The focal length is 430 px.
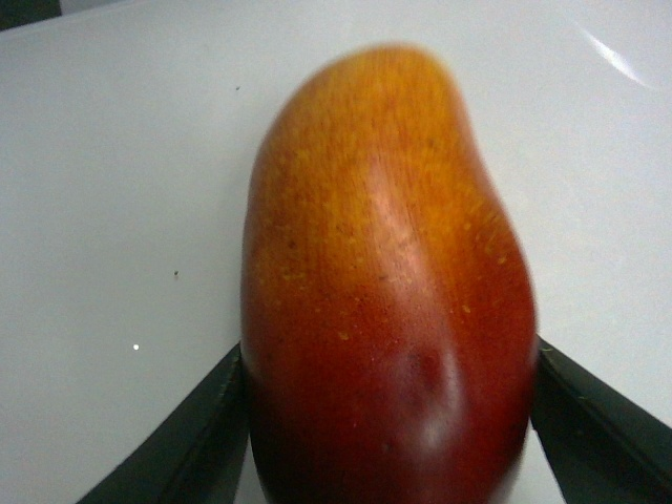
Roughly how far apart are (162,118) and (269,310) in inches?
4.05

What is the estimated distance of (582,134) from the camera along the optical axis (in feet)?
0.467

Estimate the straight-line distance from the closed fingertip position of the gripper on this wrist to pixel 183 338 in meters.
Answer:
0.061

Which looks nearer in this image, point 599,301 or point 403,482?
point 403,482

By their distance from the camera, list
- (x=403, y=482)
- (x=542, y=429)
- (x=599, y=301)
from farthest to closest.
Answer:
1. (x=599, y=301)
2. (x=542, y=429)
3. (x=403, y=482)

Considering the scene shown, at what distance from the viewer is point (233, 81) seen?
0.476 feet

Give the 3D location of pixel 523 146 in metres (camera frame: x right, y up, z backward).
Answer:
(0.059, 0.038, -0.140)

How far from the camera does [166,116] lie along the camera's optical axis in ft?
0.471

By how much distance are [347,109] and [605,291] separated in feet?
0.318

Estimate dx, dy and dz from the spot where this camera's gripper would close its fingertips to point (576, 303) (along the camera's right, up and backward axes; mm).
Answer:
(59, 10, -23)

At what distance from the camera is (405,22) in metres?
0.152

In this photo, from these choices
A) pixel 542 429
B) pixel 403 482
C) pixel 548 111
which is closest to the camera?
pixel 403 482

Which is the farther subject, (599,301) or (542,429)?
(599,301)

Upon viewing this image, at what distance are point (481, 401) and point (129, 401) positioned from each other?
0.324ft

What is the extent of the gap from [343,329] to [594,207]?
0.107 meters

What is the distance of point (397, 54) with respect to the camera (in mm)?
87

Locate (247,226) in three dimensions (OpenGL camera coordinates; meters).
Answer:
(-0.020, 0.007, -0.084)

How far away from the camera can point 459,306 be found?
69 mm

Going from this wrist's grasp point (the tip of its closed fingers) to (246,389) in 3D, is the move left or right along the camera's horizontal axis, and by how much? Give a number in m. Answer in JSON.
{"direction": "left", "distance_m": 0.029}

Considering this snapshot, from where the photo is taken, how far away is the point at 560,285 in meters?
0.125

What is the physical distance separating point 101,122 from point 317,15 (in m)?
0.085

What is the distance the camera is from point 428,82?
0.084 meters

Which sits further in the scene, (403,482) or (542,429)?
(542,429)

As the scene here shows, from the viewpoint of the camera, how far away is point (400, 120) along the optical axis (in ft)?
0.254

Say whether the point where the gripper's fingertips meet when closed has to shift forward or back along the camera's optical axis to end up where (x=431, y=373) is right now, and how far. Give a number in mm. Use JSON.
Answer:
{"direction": "back", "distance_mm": 34}

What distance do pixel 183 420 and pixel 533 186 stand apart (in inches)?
4.73

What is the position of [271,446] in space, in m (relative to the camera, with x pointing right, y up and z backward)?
(-0.014, -0.034, -0.076)
